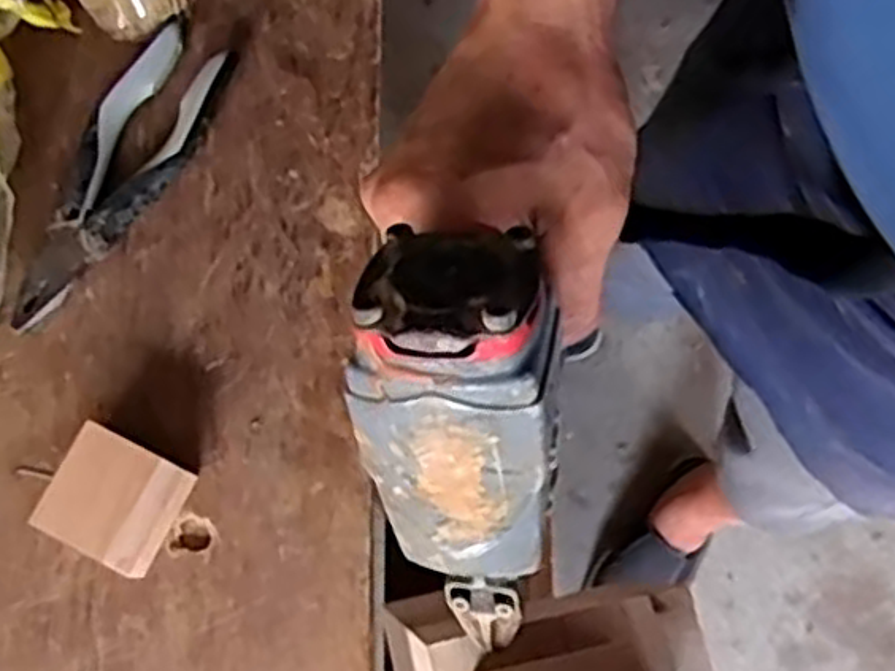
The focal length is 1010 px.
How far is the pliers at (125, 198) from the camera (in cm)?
57.6
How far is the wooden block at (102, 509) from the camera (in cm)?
52.7
